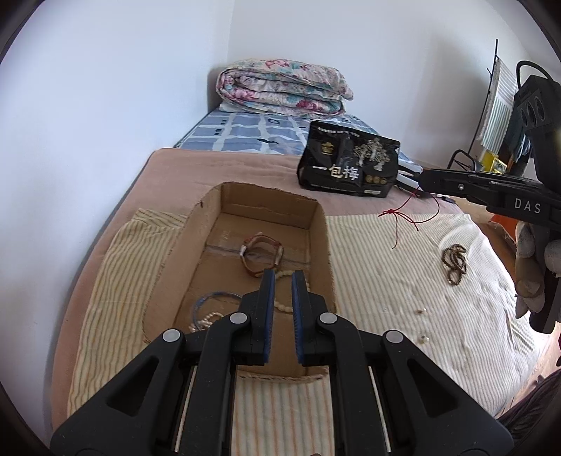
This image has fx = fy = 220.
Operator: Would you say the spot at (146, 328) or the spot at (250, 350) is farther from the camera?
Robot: spot at (146, 328)
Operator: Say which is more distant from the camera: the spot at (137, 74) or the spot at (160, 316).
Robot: spot at (137, 74)
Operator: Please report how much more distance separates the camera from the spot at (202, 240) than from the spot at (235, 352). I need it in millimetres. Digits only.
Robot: 234
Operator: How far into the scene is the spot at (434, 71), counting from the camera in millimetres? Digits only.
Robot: 1196
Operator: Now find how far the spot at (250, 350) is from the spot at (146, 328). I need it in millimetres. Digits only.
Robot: 148
